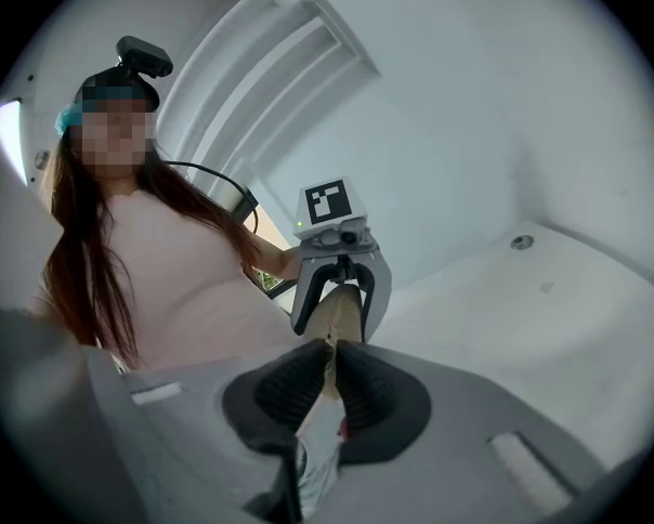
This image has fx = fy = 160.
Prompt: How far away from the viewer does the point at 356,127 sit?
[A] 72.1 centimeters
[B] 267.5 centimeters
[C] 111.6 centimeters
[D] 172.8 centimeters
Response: A

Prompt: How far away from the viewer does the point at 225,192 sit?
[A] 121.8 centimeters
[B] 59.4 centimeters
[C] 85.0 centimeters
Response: A

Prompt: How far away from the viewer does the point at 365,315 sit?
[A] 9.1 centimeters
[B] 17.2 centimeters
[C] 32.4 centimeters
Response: B

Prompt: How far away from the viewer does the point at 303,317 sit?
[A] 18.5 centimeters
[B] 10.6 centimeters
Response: A

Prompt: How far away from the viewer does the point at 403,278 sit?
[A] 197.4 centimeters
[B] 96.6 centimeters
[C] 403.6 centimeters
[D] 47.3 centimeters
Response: B

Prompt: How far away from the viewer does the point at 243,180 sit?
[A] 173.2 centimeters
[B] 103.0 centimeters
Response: B

